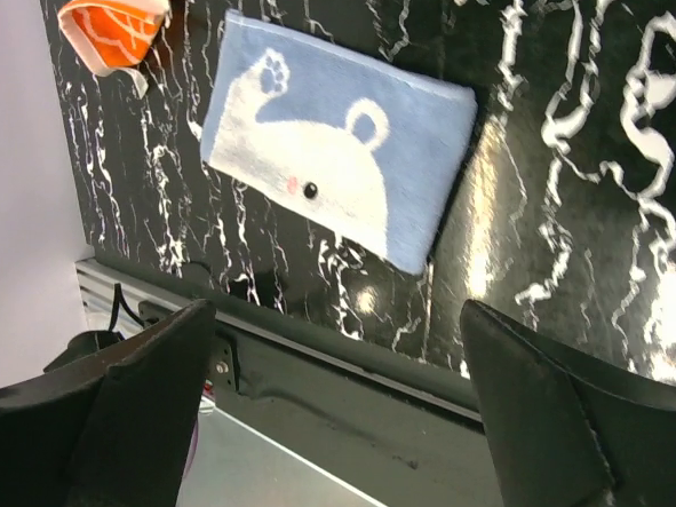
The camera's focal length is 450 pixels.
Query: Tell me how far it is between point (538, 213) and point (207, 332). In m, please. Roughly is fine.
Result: Just about 0.21 m.
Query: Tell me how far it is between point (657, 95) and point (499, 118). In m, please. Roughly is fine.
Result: Just about 0.08 m.
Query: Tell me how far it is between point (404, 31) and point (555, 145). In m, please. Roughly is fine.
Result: Just about 0.12 m.
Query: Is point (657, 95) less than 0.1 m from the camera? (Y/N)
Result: N.
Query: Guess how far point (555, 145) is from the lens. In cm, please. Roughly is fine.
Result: The camera is 26 cm from point (555, 145).
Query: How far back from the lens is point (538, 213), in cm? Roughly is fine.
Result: Somewhere near 27 cm.
